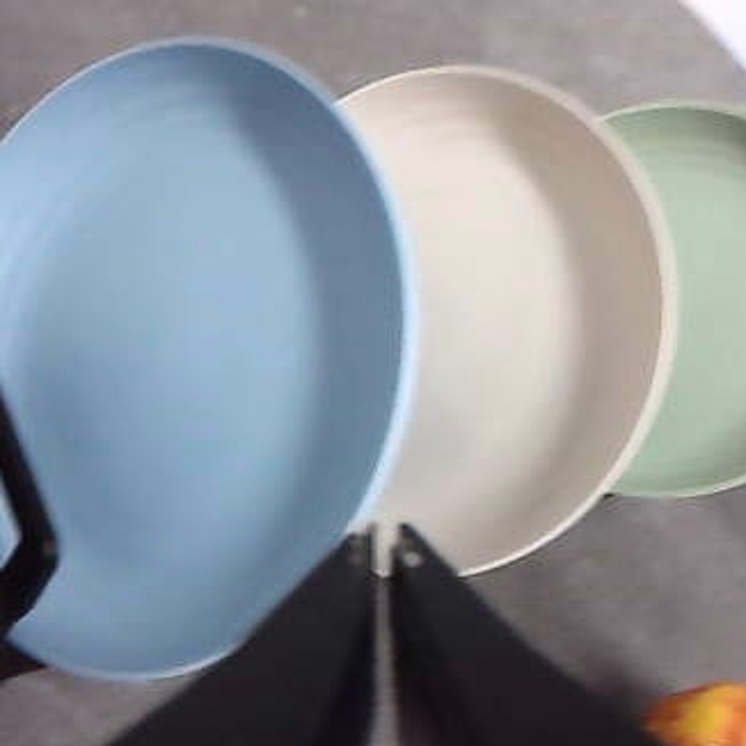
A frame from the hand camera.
If you push the apple sideways from its left side, as seen from the camera, does it move toward the gripper or away from the gripper?
[A] toward the gripper [B] away from the gripper
B
If only the apple can be moved, which way, left or right, should it go in the camera image to line up with the gripper?
[A] right [B] left
B
